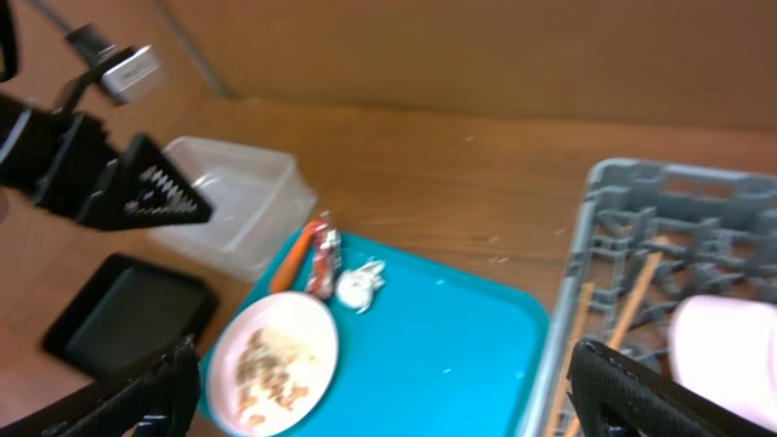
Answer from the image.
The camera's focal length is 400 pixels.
Q1. i need the depth for the teal tray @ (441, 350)
Round it. Reply in plain English.
A1. Measured from the camera, the teal tray is 48 cm away.

Q2. Guess how far the chopstick @ (653, 259) is from the lens. Round it. Reply in plain English.
A2. The distance from the camera to the chopstick @ (653, 259) is 36 cm.

Q3. You're trying to reach the chopstick @ (653, 259). Move left or right? Reply in plain English.
A3. The lateral correction needed for the chopstick @ (653, 259) is to the right.

